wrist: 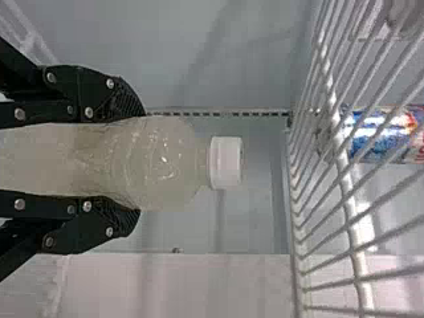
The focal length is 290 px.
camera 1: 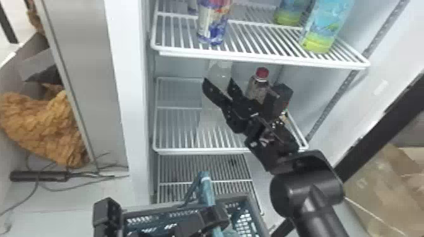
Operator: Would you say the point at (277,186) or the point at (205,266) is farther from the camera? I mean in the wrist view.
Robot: The point at (277,186) sits farther back.
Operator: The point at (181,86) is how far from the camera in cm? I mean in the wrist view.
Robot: Close to 36.9 centimetres.
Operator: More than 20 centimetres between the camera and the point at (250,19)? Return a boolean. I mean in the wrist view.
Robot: true
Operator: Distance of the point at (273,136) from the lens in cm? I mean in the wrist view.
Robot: The camera is 42.8 centimetres from the point at (273,136).
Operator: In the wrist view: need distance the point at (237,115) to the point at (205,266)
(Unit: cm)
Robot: approx 20.8 centimetres
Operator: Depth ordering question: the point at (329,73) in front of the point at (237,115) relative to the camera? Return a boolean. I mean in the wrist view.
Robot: true
